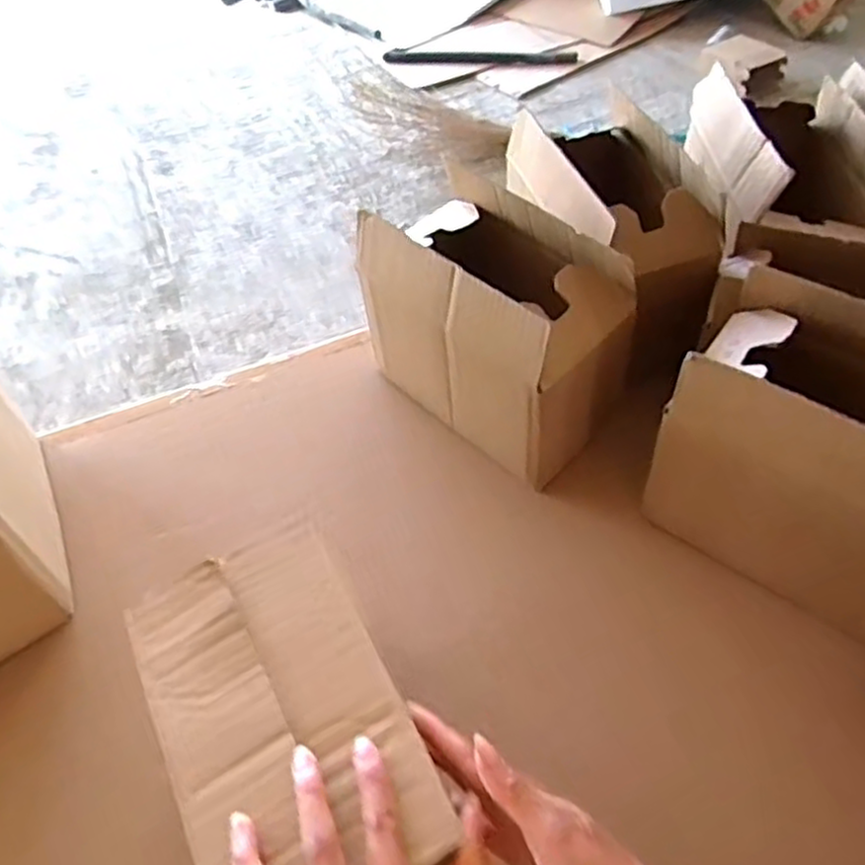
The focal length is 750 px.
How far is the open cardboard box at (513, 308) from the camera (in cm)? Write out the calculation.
Opposite edges: (358, 215), (619, 397)
Physical size ≈ 30.5 cm
Size in pixels = sqrt((619 - 358)^2 + (397 - 215)^2) = 318 px
Depth = focal length * physical size / size in pixels = 750 * 30.5 / 318 = 71.9 cm
